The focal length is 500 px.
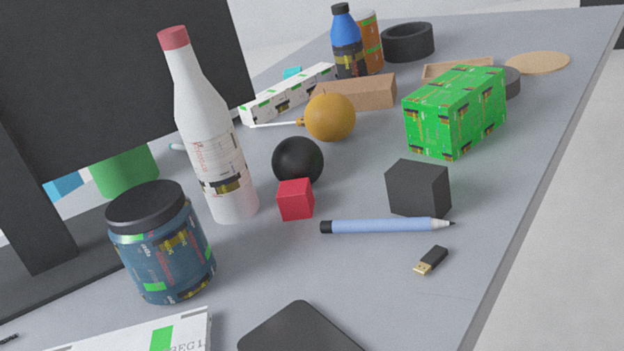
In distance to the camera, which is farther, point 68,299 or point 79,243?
point 79,243

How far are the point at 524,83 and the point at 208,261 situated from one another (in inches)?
21.39

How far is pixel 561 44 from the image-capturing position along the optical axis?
85.7 centimetres

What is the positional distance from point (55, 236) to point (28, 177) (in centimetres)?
7.8

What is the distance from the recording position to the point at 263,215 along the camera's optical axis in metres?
0.610

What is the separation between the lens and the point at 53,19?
1.737 ft

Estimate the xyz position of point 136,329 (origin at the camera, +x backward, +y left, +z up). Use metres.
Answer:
(-0.468, 0.163, -0.144)

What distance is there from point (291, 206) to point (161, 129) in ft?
0.636

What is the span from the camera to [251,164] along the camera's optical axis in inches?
28.97

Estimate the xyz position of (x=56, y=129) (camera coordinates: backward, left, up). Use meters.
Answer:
(-0.569, 0.289, 0.052)

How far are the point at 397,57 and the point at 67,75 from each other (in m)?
0.600

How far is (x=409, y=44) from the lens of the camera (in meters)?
0.933

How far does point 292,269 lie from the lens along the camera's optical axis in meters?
0.512

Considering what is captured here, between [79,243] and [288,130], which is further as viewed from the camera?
[288,130]

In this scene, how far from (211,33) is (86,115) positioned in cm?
17.4

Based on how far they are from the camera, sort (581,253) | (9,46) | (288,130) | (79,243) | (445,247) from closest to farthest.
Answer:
1. (445,247)
2. (9,46)
3. (79,243)
4. (288,130)
5. (581,253)

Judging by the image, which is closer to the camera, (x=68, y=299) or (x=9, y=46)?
(x=9, y=46)

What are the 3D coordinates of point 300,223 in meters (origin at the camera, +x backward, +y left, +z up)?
(-0.579, 0.013, -0.055)

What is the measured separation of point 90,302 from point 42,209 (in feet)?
0.397

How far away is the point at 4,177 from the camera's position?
53.8cm

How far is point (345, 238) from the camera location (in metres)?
0.535

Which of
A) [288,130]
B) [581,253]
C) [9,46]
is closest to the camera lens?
[9,46]

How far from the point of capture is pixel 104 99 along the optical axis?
1.904ft
